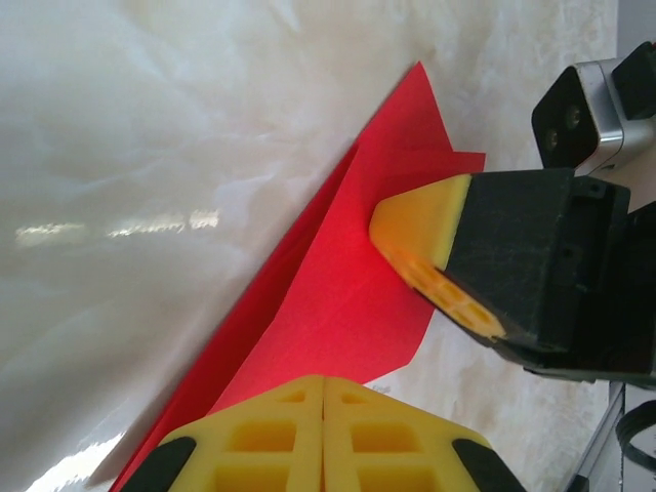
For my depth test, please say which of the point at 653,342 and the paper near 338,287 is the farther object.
paper near 338,287
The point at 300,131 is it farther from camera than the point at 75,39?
yes
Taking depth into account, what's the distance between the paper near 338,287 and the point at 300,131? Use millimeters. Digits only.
58
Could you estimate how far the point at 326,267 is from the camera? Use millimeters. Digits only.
146
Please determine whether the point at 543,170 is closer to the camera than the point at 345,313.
yes
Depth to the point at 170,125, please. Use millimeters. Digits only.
106
